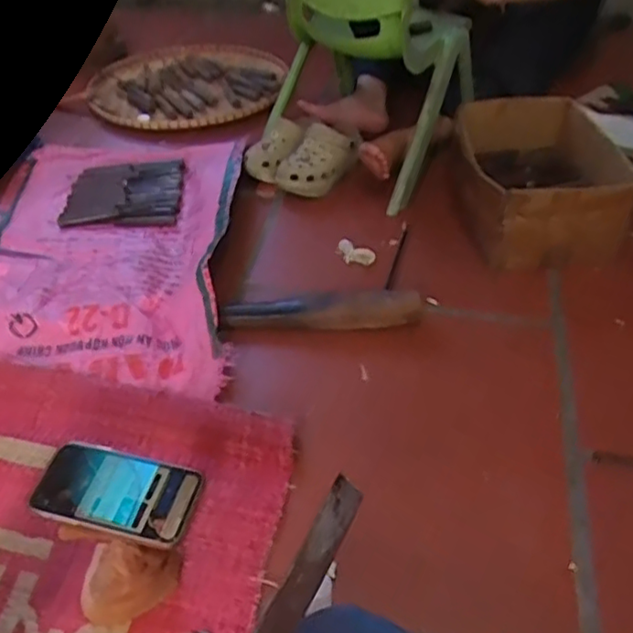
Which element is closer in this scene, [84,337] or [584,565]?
[584,565]

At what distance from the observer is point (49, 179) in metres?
1.284

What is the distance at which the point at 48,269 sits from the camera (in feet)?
3.505

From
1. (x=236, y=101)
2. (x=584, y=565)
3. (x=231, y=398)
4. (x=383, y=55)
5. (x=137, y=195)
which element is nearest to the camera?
(x=584, y=565)

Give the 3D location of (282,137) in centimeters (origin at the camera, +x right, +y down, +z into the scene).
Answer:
(-6.7, -35.0, 125.4)

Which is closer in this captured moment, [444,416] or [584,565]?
[584,565]

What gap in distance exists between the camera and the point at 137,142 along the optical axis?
1.375 metres

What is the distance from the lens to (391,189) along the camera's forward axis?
1193 mm

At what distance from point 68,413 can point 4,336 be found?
0.191 m

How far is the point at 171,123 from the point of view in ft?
4.567

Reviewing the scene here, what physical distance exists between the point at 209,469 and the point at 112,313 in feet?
1.000

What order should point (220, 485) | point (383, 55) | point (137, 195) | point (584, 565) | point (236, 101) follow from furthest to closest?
point (236, 101) > point (137, 195) > point (383, 55) > point (220, 485) > point (584, 565)

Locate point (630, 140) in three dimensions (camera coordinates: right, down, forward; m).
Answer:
(0.656, -0.367, 1.338)

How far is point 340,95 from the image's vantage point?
4.561 ft

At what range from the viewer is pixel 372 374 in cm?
91.6

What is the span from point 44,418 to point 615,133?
1.229 metres

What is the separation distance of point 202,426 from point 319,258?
41.3 cm

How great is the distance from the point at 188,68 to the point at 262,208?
1.958ft

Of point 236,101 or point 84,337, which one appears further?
point 236,101

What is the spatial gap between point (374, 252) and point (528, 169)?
313 millimetres

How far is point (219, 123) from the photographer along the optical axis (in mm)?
1407

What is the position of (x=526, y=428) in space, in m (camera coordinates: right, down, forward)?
(0.277, 0.148, 0.846)

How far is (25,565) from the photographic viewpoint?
72.4 cm
